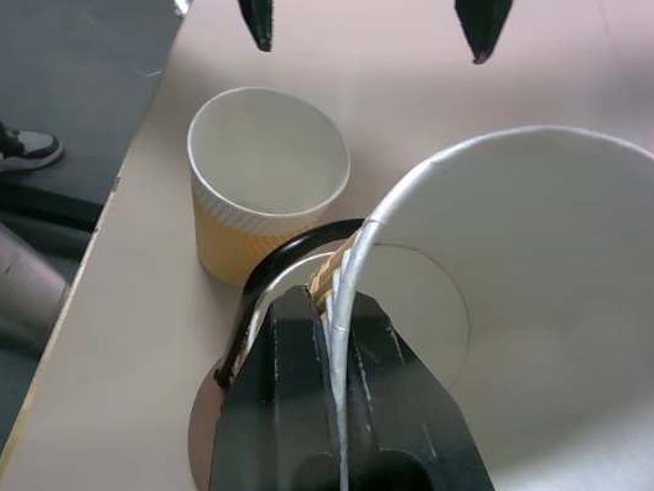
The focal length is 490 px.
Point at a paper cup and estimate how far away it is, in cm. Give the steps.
Pixel: (268, 156)
Edges: (194, 216), (322, 114)
Span in the image = sqrt((322 - 194)^2 + (216 - 114)^2) = 164 px
Actual span: about 7.7 cm
Distance = focal length * actual span / span in the image = 490 * 7.7 / 164 = 23.0 cm
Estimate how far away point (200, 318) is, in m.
0.259
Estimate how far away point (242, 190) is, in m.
0.278
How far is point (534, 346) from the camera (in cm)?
13.2
